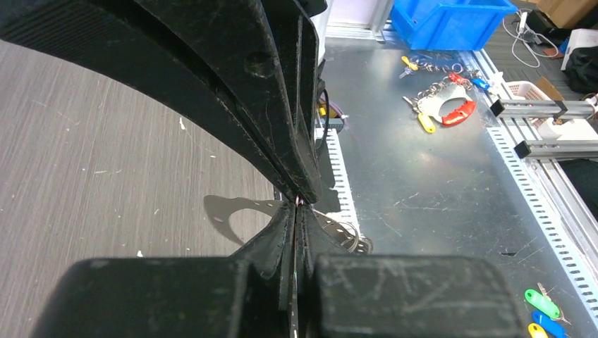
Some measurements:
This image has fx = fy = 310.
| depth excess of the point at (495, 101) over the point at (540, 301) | 24 cm. |
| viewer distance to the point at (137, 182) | 47 cm. |
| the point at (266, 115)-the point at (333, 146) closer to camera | The point at (266, 115). |
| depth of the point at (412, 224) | 50 cm. |
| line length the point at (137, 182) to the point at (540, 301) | 64 cm. |
